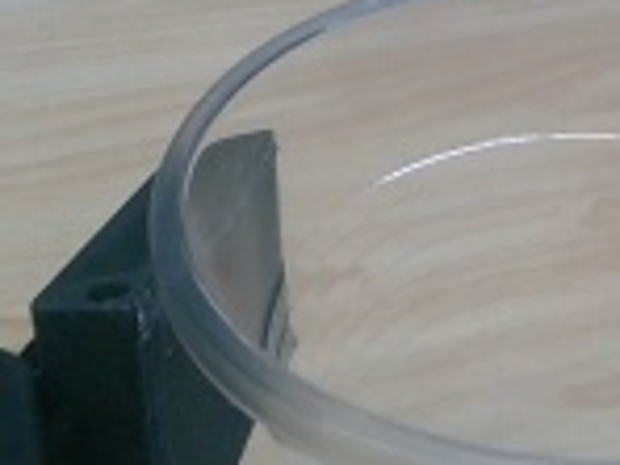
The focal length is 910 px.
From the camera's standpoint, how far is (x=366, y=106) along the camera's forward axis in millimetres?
118

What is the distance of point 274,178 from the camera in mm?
103

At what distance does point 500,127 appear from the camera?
0.450ft

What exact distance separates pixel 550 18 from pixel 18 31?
251mm

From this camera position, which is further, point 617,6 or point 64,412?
point 617,6

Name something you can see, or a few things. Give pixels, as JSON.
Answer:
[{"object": "single clear cup", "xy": [617, 362]}]

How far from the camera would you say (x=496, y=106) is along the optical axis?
0.134 meters

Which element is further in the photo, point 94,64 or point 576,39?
point 94,64

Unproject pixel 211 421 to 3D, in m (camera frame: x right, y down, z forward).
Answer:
(-0.008, 0.016, 0.084)

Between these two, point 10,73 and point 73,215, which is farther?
point 10,73

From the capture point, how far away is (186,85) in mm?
304

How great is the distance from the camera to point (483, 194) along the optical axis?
14.6 cm

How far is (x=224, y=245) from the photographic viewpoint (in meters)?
0.092

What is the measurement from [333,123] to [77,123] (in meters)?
0.193

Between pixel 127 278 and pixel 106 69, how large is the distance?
0.248 metres

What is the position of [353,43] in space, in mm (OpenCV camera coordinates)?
(6, -23, 111)

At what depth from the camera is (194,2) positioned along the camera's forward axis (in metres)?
0.348
